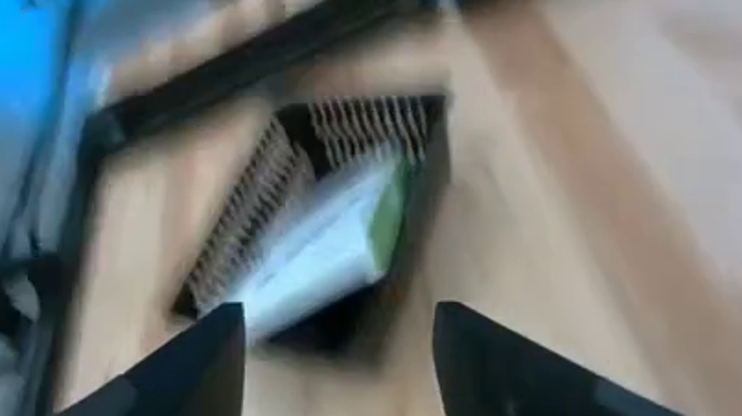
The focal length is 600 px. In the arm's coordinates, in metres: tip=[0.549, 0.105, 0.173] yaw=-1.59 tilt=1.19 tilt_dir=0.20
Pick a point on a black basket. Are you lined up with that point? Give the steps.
Black basket: pixel (332, 131)
Where the gripper would land if lowered straight down: below the picture
Error right in the picture ~ -0.041 m
Error up in the picture ~ 0.210 m
Picture right, in the arm's axes = (cos(yaw), sin(yaw)) = (cos(-1.59), sin(-1.59)) = (-0.019, -1.000)
Picture up, in the arm's axes = (-sin(yaw), cos(yaw)) = (1.000, -0.019)
Move = error right * picture right + error up * picture up = -0.041 * (-0.019, -1.000) + 0.210 * (1.000, -0.019) = (0.211, 0.037) m
New position = tip + move = (0.549, 0.105) + (0.211, 0.037) = (0.760, 0.142) m
Length of the move = sqrt(0.211**2 + 0.037**2) = 0.214 m
Lined up (within 0.02 m)? 0.214 >= 0.02, so no
